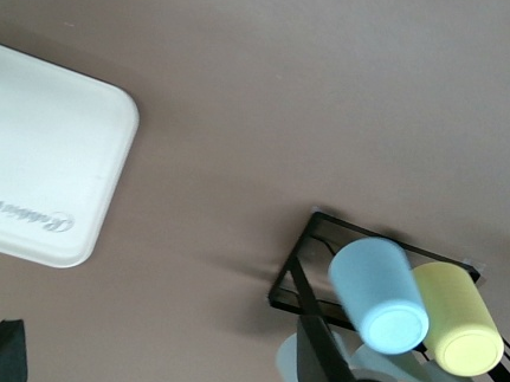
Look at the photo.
<question>Give the along-axis distance from the fingertip plane to the light blue cup near column 369, row 272. (in cm) No need to be exact.</question>
<answer>24</answer>
<question>The light blue cup near column 369, row 272 is on the left or the right of the end effector?</question>
<answer>right</answer>
<question>What is the distance that the fingertips are from the yellow cup near column 464, row 342 (cm)? No need to be exact.</question>
<answer>35</answer>
